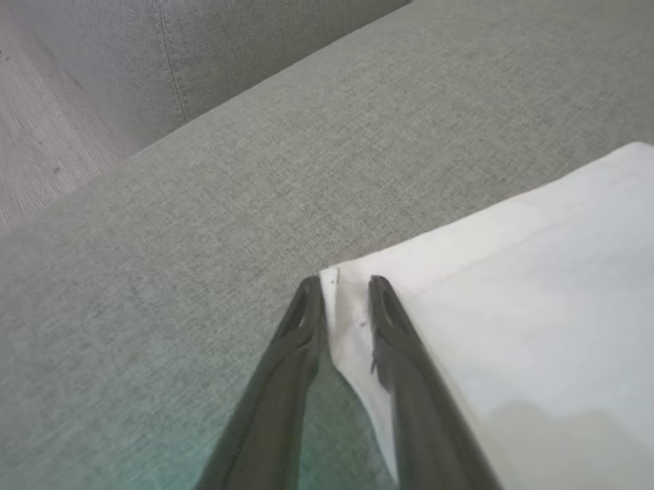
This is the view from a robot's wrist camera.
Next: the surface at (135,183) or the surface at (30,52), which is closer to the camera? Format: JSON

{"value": "surface at (135,183)"}

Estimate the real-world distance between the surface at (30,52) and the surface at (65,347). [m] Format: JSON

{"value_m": 0.861}

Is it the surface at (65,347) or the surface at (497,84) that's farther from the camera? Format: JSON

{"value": "surface at (497,84)"}

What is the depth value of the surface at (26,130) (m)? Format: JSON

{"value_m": 0.591}

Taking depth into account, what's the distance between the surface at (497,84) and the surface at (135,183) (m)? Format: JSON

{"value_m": 0.149}

